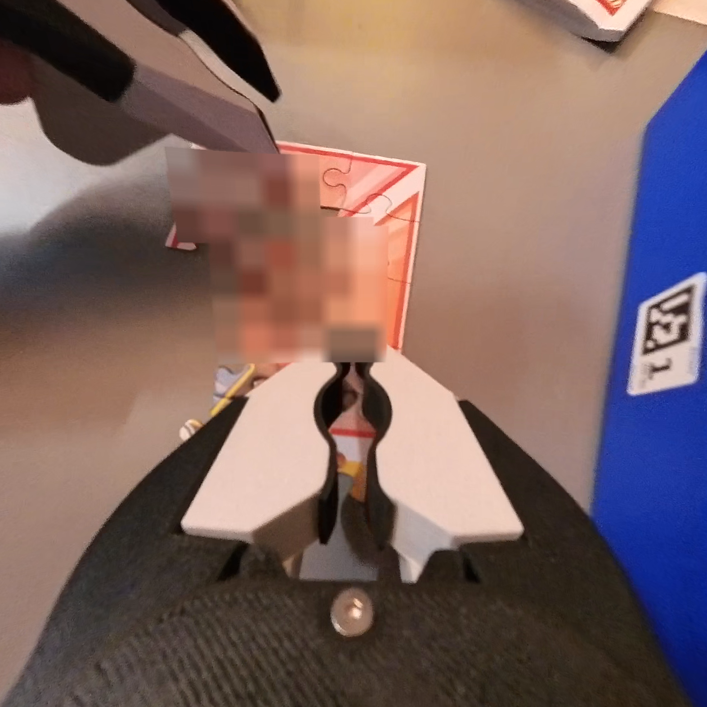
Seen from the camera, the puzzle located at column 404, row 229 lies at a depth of 17.8 centimetres.
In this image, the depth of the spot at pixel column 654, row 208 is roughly 16.3 centimetres.
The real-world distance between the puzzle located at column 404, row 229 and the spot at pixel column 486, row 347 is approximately 6.9 centimetres.
